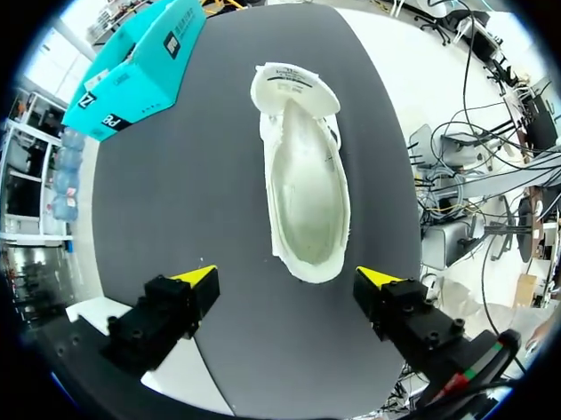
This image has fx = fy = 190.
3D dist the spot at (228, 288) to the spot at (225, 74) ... 383 mm
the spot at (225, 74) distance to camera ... 282 mm
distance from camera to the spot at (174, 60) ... 243 mm
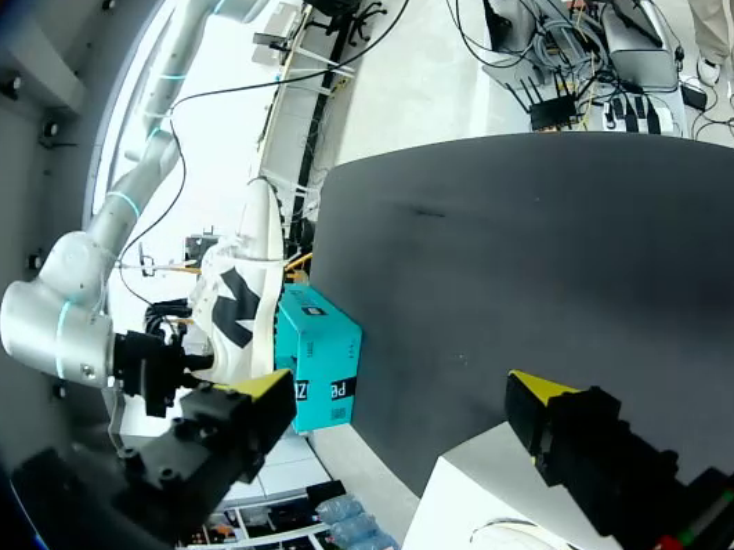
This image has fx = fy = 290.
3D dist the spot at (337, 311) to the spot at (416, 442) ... 398 mm
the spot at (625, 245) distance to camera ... 222 mm
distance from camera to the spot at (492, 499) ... 198 mm
